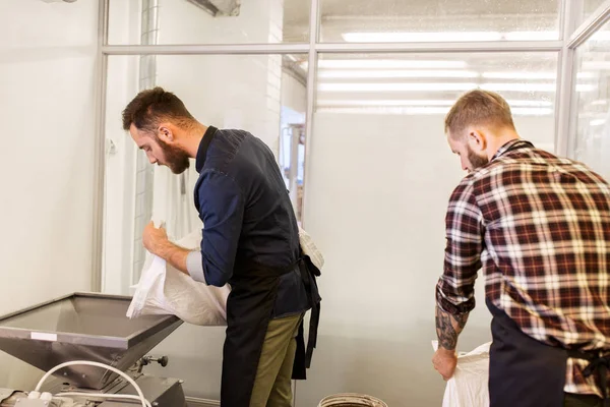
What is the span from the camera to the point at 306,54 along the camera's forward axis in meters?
2.41

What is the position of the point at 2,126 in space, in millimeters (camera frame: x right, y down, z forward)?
(-1179, -299, 2008)

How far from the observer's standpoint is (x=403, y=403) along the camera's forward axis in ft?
7.80

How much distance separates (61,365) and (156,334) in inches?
11.0

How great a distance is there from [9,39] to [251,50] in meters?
1.01

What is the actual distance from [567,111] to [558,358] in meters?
1.44

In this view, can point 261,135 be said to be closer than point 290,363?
No

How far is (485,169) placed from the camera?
1174 mm

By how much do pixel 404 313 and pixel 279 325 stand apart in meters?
0.93

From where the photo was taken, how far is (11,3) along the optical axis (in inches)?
79.5

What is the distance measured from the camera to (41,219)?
7.33 feet

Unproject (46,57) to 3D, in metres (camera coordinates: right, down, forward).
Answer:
(-1.12, -0.63, 2.22)

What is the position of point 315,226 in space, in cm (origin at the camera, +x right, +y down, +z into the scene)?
(5, 11, 244)

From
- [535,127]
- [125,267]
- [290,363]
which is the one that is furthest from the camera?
[125,267]

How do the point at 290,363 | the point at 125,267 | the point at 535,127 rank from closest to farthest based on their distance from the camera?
the point at 290,363, the point at 535,127, the point at 125,267

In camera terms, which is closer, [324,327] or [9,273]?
[9,273]

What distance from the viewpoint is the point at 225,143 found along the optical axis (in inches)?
61.3

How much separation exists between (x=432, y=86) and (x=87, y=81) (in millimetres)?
1657

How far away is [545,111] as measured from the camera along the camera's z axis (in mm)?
2225

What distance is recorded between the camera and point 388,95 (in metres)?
2.36

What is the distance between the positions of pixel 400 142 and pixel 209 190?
1.15 m

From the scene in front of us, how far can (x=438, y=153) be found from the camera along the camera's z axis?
91.4 inches

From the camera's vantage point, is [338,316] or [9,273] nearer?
[9,273]
